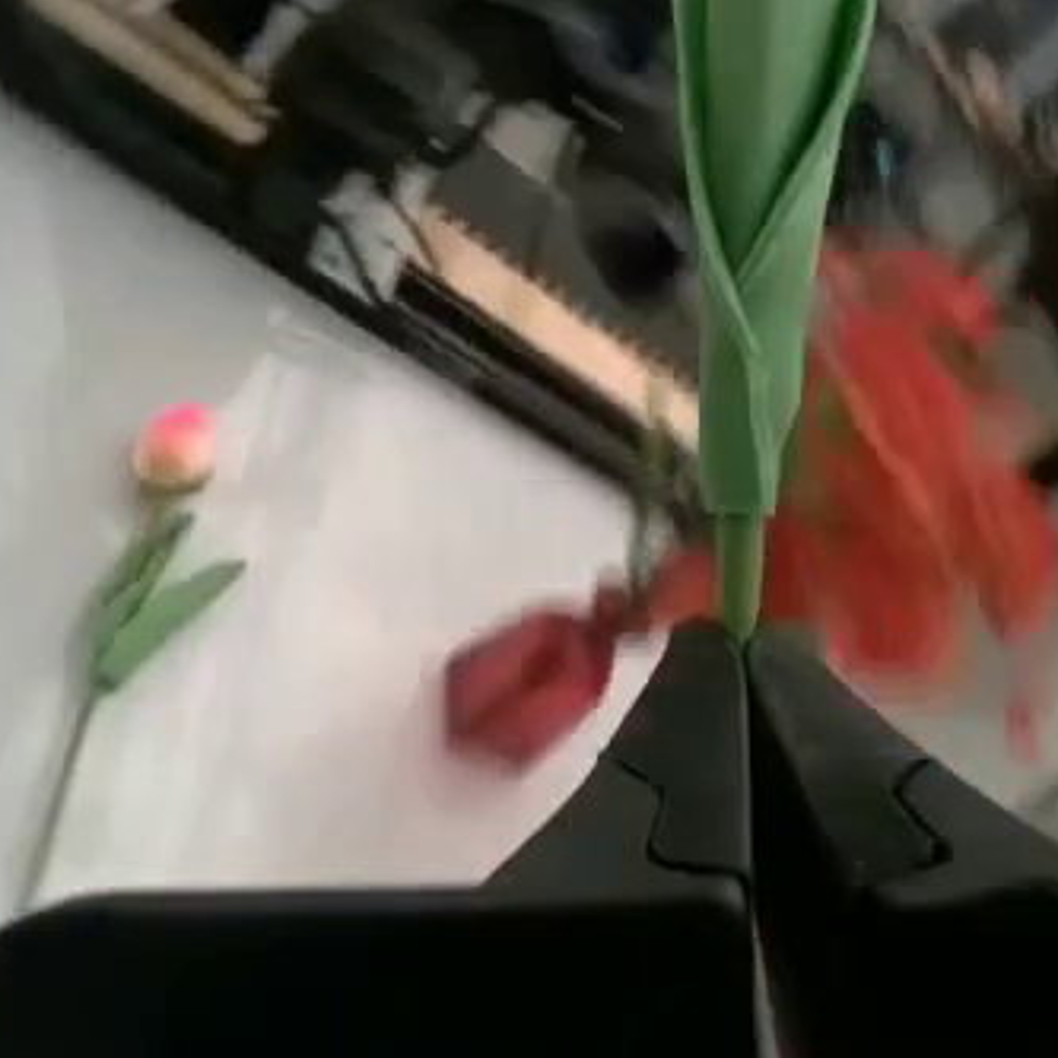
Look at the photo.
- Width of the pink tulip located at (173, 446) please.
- 3.4 cm
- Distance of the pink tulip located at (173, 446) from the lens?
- 45.7 cm
